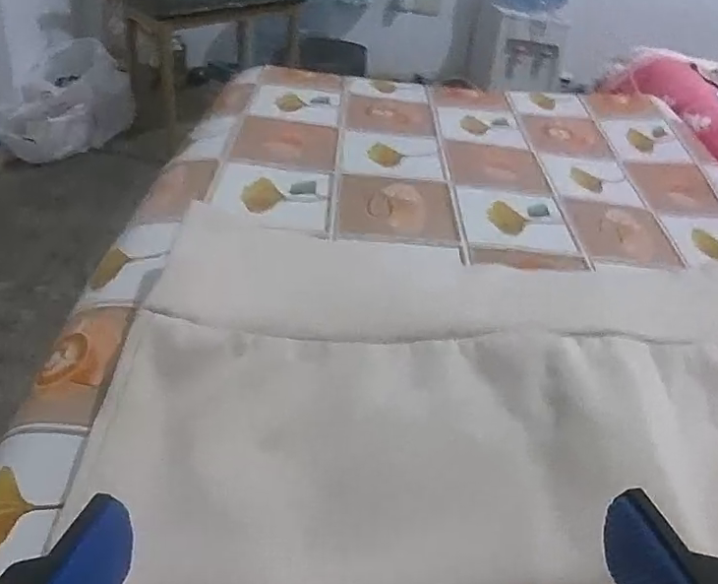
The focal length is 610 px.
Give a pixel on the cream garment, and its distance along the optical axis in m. column 462, row 435, 0.26 m
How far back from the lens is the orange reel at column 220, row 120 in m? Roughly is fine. Not visible
